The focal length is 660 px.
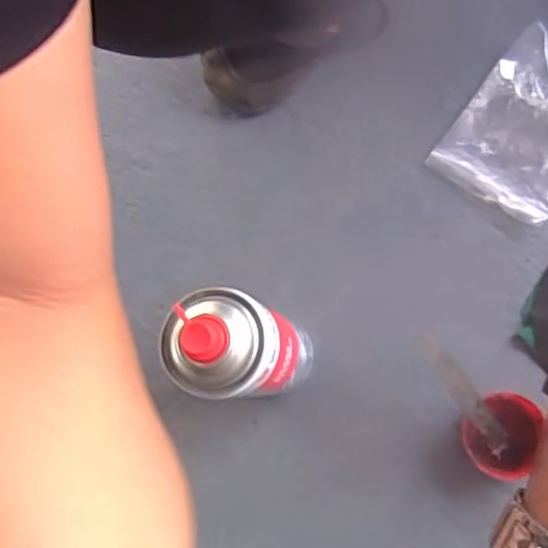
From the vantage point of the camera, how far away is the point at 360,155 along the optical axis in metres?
0.605

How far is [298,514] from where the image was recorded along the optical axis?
551mm

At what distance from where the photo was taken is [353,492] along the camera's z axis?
55.0cm

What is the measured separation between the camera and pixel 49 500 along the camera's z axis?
0.233 meters

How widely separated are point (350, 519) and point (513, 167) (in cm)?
33.6

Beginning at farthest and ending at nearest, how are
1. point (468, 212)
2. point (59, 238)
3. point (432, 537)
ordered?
point (468, 212)
point (432, 537)
point (59, 238)

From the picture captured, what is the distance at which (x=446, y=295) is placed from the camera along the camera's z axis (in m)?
0.576

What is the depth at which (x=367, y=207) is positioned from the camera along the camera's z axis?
602mm

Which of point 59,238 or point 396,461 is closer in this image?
point 59,238

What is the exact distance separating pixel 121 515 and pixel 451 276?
1.332 ft

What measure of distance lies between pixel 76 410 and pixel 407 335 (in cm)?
37.5

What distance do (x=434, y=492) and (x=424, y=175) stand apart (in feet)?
0.913

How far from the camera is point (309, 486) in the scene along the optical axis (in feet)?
1.832

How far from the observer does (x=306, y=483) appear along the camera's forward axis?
55.9 centimetres

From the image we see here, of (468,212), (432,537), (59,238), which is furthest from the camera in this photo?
(468,212)

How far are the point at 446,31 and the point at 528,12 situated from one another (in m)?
0.080

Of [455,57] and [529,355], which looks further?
[455,57]

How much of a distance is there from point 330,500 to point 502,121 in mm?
365

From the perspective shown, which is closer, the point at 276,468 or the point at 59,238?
the point at 59,238

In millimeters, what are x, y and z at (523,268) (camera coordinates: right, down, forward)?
(221, -5, 556)

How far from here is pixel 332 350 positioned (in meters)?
0.584

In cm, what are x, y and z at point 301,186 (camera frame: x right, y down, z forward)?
(2.8, -8.1, 60.3)

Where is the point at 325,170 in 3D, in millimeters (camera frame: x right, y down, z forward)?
(50, -96, 606)
